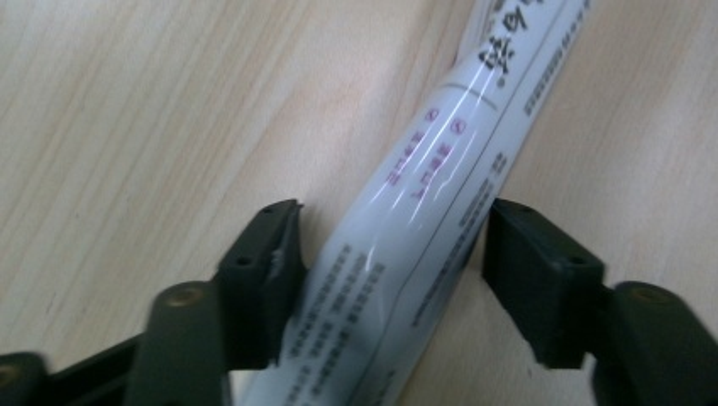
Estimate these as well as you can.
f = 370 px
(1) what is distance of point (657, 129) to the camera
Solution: ~4.4 in
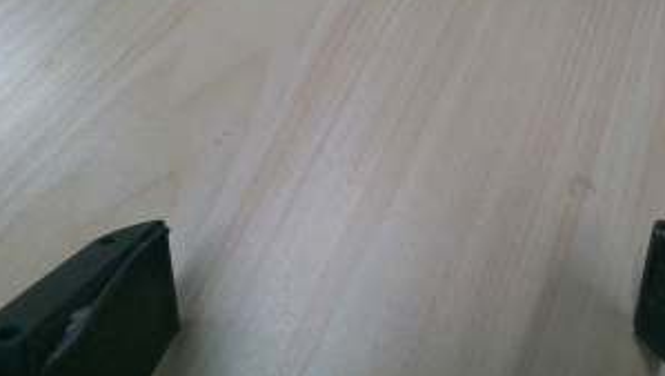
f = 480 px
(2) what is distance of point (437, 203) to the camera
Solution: ~4.3 in
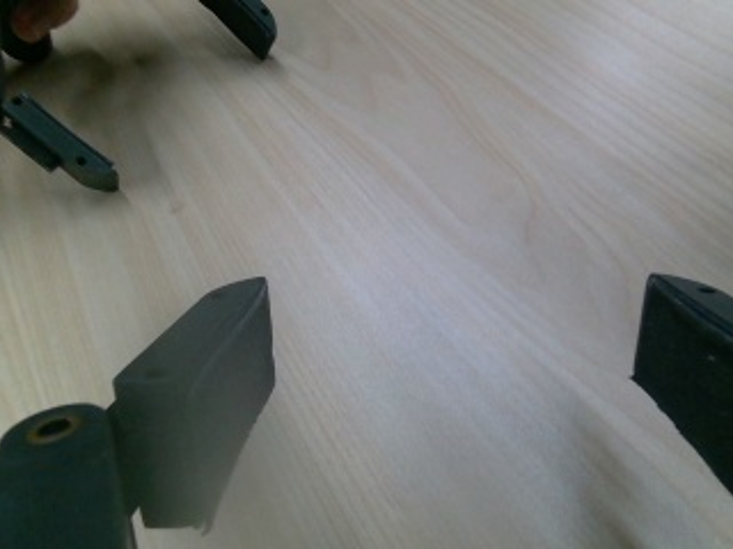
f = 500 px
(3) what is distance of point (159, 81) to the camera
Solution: ~10.0 in
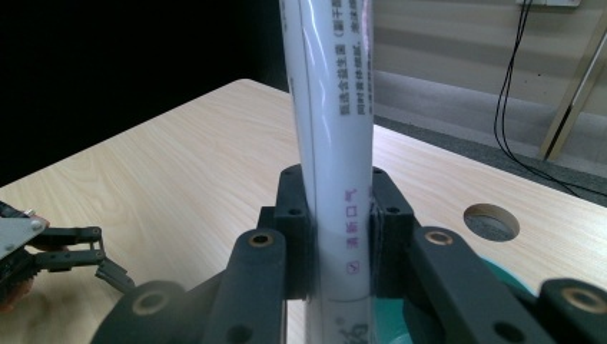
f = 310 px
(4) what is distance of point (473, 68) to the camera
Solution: ~50.0 in
